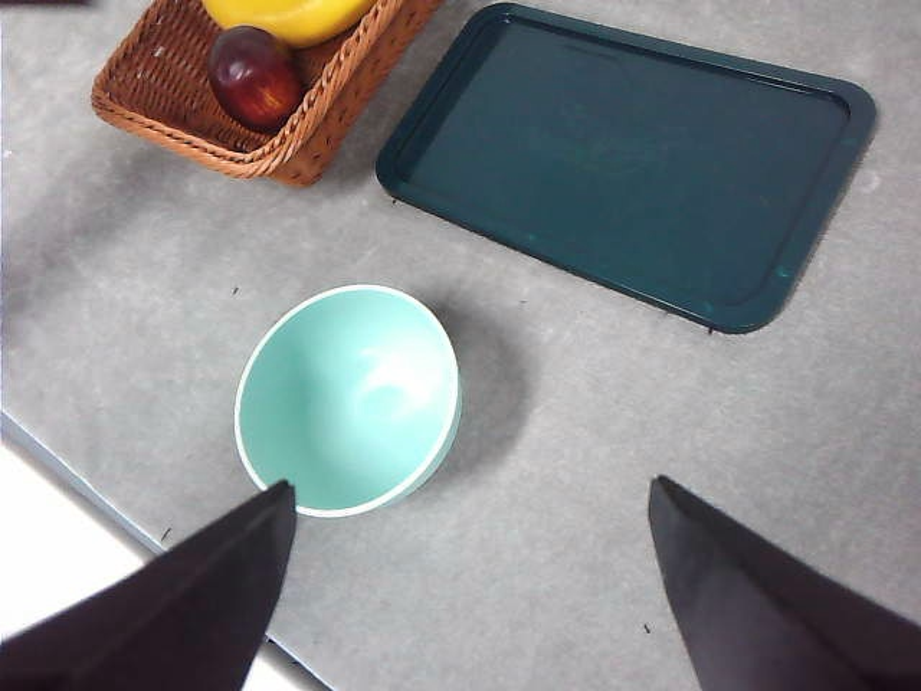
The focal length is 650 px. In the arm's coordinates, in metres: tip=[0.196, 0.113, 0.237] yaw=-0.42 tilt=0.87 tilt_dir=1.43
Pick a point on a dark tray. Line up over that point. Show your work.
Dark tray: at (633, 160)
Spot straight below the gripper: (609, 597)
Gap right in the picture ≈ 0.037 m
Gap up in the picture ≈ 0.241 m
Picture right, in the arm's axes = (cos(yaw), sin(yaw)) = (cos(-0.42), sin(-0.42)) = (0.913, -0.408)
Picture up, in the arm's axes = (-sin(yaw), cos(yaw)) = (0.408, 0.913)
Move = gap right × picture right + gap up × picture up = 0.037 × (0.913, -0.408) + 0.241 × (0.408, 0.913) = (0.132, 0.205) m
New position = tip + move = (0.196, 0.113) + (0.132, 0.205) = (0.328, 0.318) m
Length of the move = √(0.132² + 0.205²) = 0.244 m
Already lined up (within 0.02 m)? 0.244 ≥ 0.02, so no
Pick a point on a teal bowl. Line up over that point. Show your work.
Teal bowl: at (348, 399)
Spot straight below the gripper: (609, 597)
Gap right in the picture ≈ -0.141 m
Gap up in the picture ≈ 0.109 m
Picture right, in the arm's axes = (cos(yaw), sin(yaw)) = (cos(-0.42), sin(-0.42)) = (0.913, -0.408)
Picture up, in the arm's axes = (-sin(yaw), cos(yaw)) = (0.408, 0.913)
Move = gap right × picture right + gap up × picture up = -0.141 × (0.913, -0.408) + 0.109 × (0.408, 0.913) = (-0.084, 0.157) m
New position = tip + move = (0.196, 0.113) + (-0.084, 0.157) = (0.112, 0.270) m
Length of the move = √((-0.084)² + 0.157²) = 0.178 m
Already lined up (within 0.02 m)? 0.178 ≥ 0.02, so no
